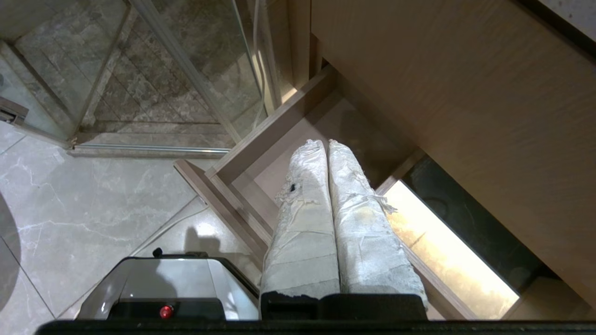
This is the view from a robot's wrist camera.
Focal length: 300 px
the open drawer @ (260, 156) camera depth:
775 mm
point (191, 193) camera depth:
1029 mm
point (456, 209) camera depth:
789 mm
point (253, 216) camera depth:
635 mm
